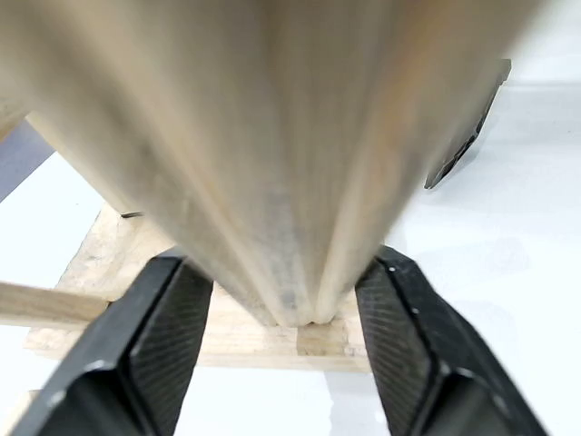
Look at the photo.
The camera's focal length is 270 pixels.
Say the depth of point (408, 274). Report lengths in meters. Just the number. Answer: 0.068
Guess how far point (410, 291) is from the lens. Report lengths in meters. Just the number. Answer: 0.065
If I drew a straight line from point (408, 274) to point (410, 291), how long would it be? Report lengths in meters. Just the number. Answer: 0.005
